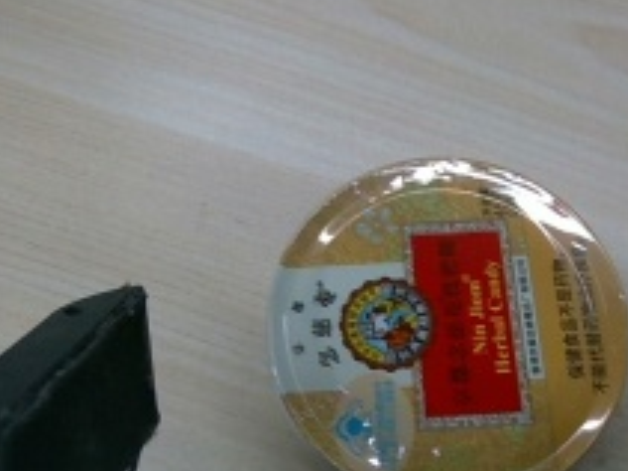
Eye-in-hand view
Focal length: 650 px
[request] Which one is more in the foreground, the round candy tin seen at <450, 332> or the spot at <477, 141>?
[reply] the round candy tin seen at <450, 332>
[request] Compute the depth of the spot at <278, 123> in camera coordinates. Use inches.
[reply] 6.7 in
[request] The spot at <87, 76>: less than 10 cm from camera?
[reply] no
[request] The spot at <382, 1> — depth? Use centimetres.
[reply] 18.3 cm
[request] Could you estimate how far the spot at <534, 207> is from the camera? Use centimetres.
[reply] 12.9 cm
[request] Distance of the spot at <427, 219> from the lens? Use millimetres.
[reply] 130 mm
